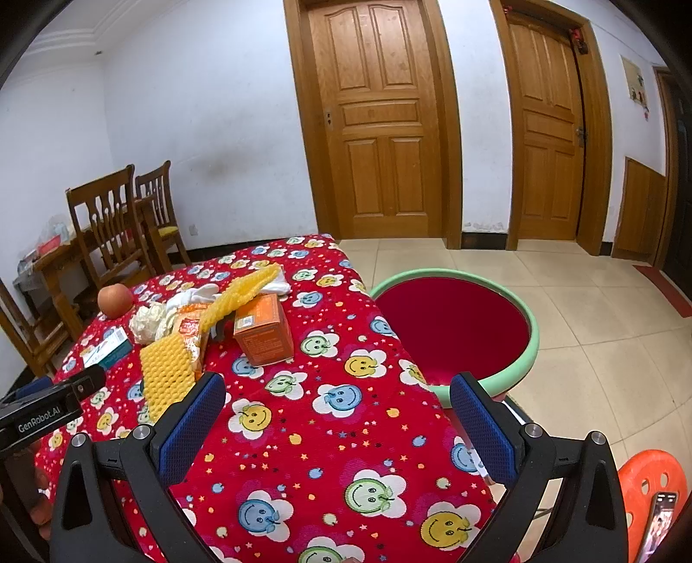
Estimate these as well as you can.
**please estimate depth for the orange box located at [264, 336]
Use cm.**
The z-distance from the camera to the orange box located at [264, 336] is 22.9 cm.

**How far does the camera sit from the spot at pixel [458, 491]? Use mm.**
The estimated depth of the spot at pixel [458, 491] from the camera is 122 mm.

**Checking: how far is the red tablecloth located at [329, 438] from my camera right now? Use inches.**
Along the camera's viewing axis, the red tablecloth located at [329, 438] is 6.8 in out.

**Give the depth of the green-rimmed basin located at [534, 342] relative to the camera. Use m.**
Looking through the camera, the green-rimmed basin located at [534, 342] is about 0.234 m away.

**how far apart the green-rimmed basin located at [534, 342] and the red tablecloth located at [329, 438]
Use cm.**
Measured in 3D, the distance from the green-rimmed basin located at [534, 342] to the red tablecloth located at [329, 438] is 23.6 cm.

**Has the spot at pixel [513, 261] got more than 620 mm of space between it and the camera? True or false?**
True

